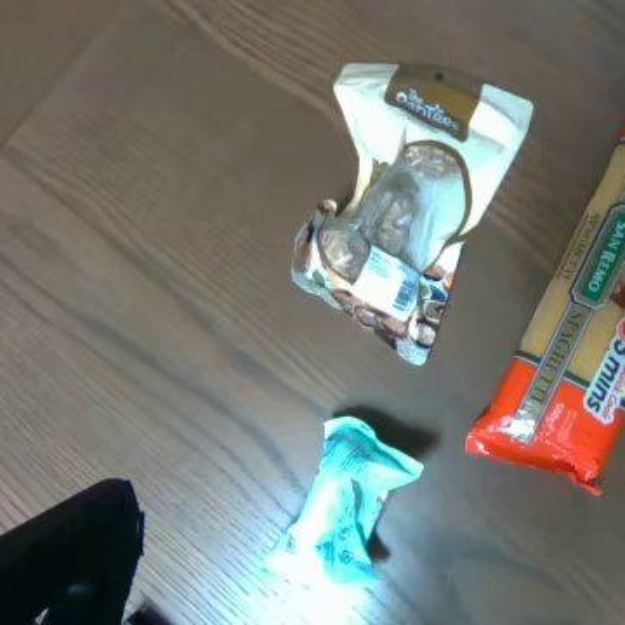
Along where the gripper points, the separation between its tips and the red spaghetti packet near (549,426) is 24.0 cm.
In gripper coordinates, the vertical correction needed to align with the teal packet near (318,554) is 23.7 cm down.
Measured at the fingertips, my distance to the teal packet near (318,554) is 31.0 cm.
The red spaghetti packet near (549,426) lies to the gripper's right.
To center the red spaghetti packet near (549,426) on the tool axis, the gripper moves 10.9 cm right and 16.5 cm down.
